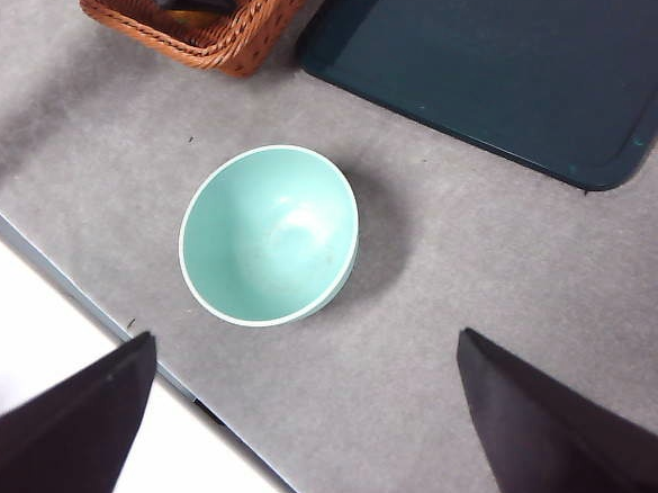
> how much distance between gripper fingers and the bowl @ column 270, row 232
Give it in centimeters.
25.5 cm
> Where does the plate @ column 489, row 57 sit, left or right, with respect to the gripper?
right
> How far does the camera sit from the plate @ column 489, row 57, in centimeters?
37.2 cm
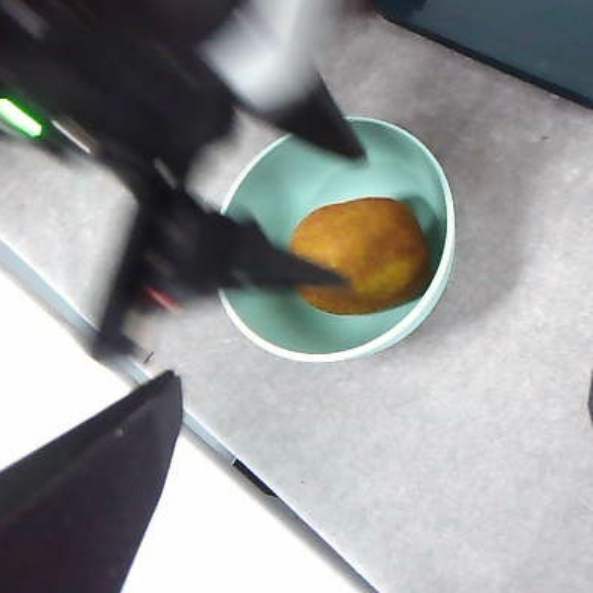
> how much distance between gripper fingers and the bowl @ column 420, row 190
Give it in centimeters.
23.8 cm
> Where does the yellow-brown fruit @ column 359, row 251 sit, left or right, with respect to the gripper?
left
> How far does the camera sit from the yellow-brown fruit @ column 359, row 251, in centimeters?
32.0 cm
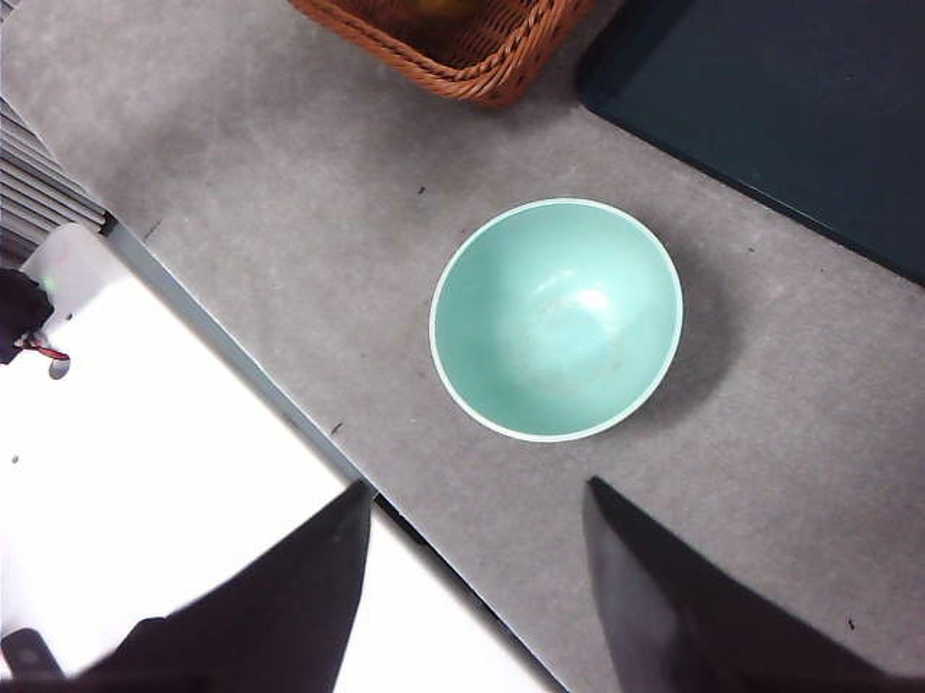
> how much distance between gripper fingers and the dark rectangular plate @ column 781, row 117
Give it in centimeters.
32.0 cm
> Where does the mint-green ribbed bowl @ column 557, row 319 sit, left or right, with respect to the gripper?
right
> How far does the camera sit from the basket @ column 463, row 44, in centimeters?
43.4 cm
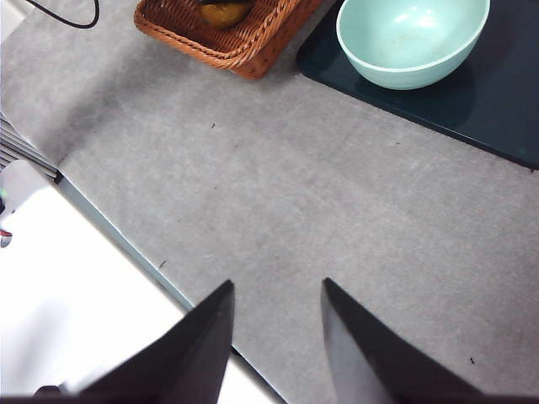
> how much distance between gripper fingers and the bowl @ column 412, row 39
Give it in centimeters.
33.9 cm
